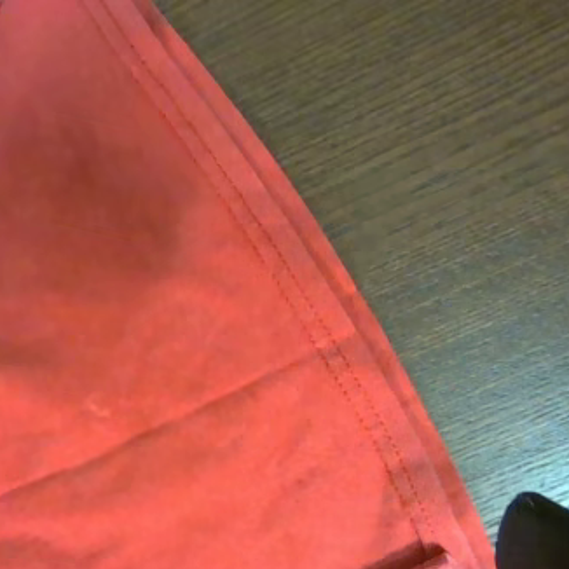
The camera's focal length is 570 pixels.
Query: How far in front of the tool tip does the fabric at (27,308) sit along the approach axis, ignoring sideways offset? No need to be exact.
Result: About 11 centimetres.
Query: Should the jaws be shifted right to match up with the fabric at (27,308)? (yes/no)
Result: No.
